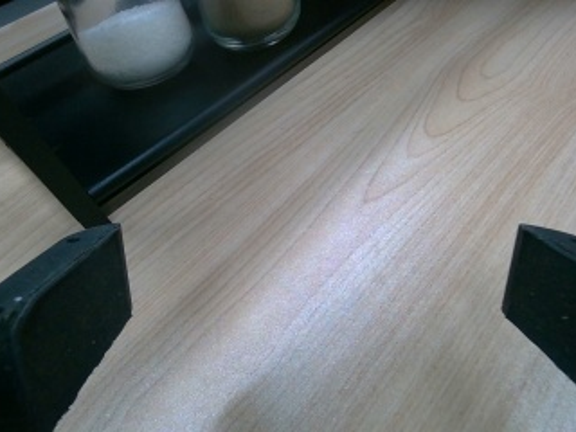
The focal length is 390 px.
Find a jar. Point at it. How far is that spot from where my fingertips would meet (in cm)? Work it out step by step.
Where the fingertips would meet: at (308, 242), depth: about 11.4 cm
Jar: at (134, 33), depth: about 20.1 cm
Forward = object depth - fingertip depth = 20.1 - 11.4 = 8.7 cm
Right of the fingertips: about -8.3 cm
Down from the fingertips: about -10.3 cm
Distance = sqrt(forward^2 + right^2 + down^2) = sqrt(8.7^2 + (-8.3)^2 + (-10.3)^2) = 15.8 cm
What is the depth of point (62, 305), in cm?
6.9
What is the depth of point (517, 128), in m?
0.16
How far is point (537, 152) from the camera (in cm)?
15.2
